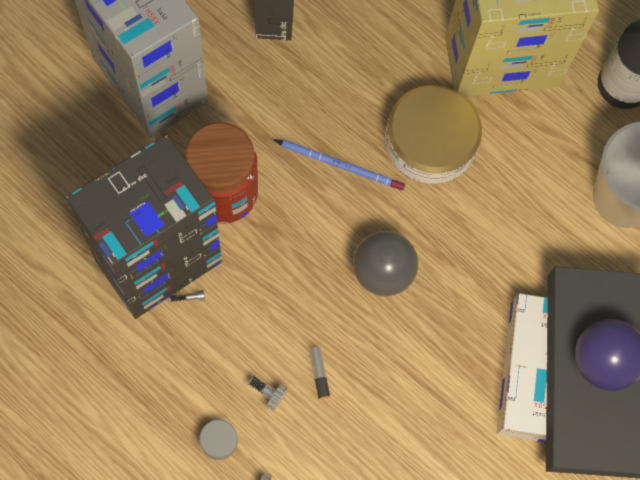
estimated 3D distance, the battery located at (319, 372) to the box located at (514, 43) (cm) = 32.6
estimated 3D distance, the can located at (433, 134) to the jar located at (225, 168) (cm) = 20.0
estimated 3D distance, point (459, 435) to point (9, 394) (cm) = 38.4
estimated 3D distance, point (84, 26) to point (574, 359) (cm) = 50.6
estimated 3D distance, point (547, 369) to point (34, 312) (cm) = 44.1
